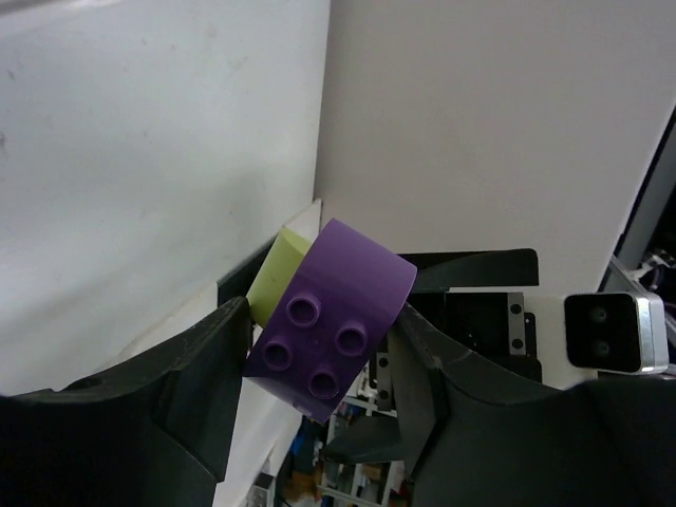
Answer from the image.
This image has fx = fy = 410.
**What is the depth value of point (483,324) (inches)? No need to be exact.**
10 inches.

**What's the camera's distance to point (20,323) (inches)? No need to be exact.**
10 inches.

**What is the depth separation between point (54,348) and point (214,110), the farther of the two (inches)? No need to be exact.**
5 inches.

